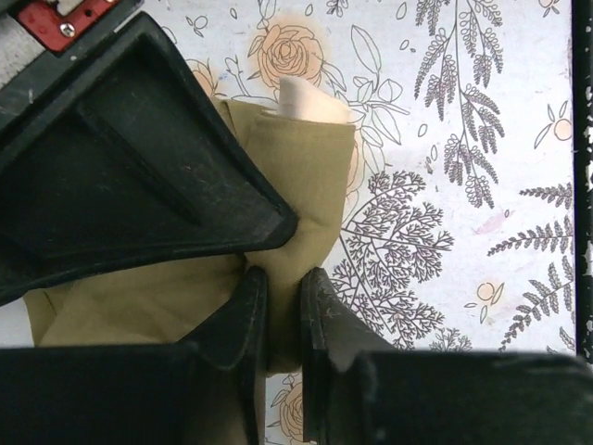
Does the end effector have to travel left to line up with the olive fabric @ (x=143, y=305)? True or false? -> true
